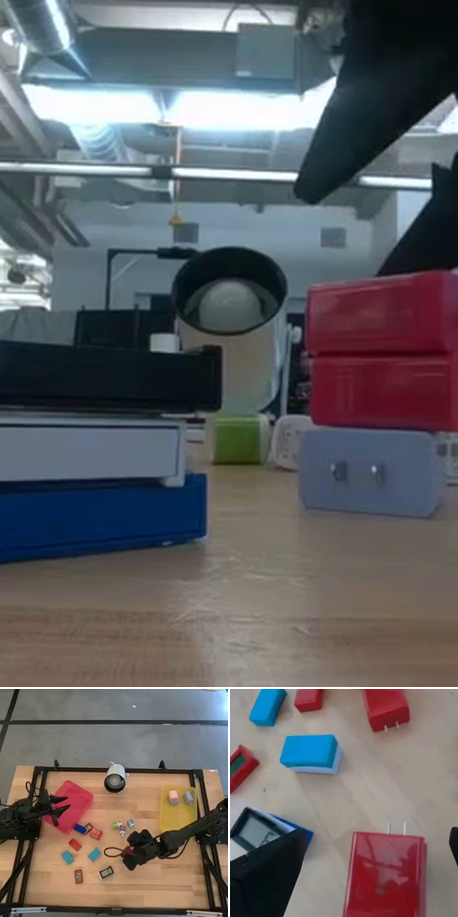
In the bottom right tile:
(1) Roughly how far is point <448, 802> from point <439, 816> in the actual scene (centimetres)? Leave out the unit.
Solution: 1.6
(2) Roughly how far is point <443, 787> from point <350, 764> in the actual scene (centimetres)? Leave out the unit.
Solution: 10.7
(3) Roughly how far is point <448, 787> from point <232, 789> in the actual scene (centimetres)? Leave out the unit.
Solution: 27.4
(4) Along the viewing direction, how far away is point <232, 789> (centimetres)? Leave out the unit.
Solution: 29.4
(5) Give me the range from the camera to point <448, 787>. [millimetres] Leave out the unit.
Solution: 195
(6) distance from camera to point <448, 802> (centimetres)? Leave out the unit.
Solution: 19.0
